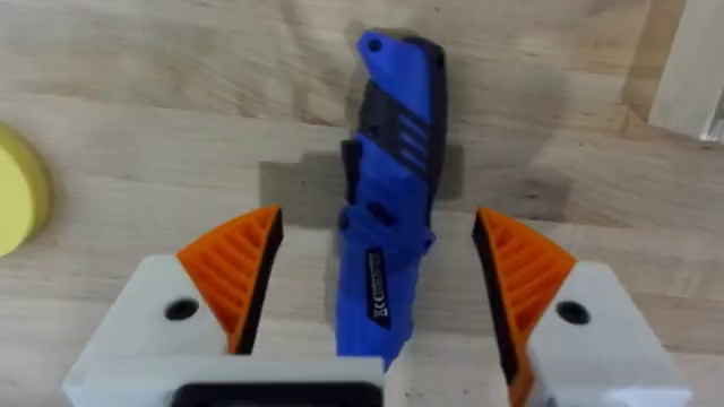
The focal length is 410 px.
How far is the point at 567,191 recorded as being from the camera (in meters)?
0.264

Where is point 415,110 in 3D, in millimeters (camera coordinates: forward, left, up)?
(208, -25, 44)

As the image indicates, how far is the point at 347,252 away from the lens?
9.30 inches

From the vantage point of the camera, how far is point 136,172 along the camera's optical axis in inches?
10.01

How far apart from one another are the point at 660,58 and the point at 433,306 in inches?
8.08

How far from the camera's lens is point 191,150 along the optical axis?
0.822 ft

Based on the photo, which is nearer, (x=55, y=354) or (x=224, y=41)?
(x=224, y=41)

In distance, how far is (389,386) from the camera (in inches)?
12.23

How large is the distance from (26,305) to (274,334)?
169 millimetres

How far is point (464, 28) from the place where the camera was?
232 millimetres

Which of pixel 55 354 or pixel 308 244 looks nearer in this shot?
pixel 308 244

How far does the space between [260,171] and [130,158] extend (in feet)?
0.258

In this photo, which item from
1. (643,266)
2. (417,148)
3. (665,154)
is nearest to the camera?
(417,148)

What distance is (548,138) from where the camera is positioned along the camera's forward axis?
25.3cm

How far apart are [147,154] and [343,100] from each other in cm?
12.3

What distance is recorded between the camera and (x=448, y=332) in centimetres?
29.7

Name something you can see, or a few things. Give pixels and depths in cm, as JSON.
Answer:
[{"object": "screwdriver", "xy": [389, 226], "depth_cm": 22.4}]

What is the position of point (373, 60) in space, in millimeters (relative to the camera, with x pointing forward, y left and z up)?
(206, -4, 68)
